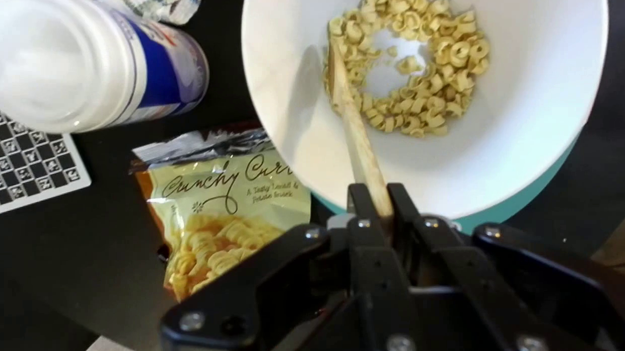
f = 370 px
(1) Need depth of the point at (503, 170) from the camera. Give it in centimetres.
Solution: 33.1
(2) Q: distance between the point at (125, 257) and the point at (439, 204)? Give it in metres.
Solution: 0.442
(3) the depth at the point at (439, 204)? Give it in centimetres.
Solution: 34.1
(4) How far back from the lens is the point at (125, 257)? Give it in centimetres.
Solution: 53.3
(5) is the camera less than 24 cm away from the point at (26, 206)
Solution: No.
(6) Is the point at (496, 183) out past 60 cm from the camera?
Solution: No.
